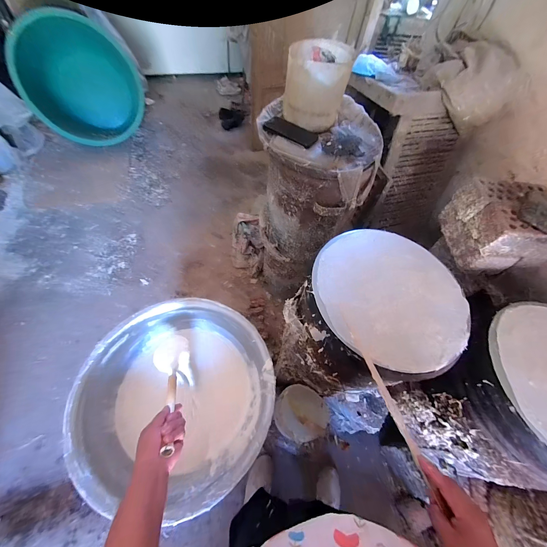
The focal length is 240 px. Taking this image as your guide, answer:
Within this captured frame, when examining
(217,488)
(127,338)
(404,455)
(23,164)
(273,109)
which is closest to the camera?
(217,488)

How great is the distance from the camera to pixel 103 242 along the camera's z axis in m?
1.59

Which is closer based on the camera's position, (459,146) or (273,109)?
(273,109)

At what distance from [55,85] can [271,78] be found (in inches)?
62.41

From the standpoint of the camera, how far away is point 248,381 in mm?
789

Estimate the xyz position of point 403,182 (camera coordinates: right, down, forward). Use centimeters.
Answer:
(59.6, -41.7, 111.0)

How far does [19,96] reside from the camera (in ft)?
5.54

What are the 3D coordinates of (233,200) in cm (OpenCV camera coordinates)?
(-30.7, -55.7, 184.5)

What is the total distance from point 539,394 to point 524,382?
29 mm

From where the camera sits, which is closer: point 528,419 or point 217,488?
point 528,419

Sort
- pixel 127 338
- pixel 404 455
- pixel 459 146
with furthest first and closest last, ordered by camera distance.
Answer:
pixel 459 146 → pixel 404 455 → pixel 127 338

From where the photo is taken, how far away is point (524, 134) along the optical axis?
897mm

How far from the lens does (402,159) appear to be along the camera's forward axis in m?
1.03

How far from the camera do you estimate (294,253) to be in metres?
1.04

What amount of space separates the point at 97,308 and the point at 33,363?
36.1 cm

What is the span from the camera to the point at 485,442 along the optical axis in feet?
1.77

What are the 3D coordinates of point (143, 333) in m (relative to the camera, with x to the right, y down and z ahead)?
(-0.421, 0.196, 0.784)

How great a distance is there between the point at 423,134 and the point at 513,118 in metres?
0.31

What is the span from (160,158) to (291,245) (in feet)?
5.72

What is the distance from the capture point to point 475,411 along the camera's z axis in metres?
0.55

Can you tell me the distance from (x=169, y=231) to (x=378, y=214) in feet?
4.41

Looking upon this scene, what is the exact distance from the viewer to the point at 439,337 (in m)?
0.52
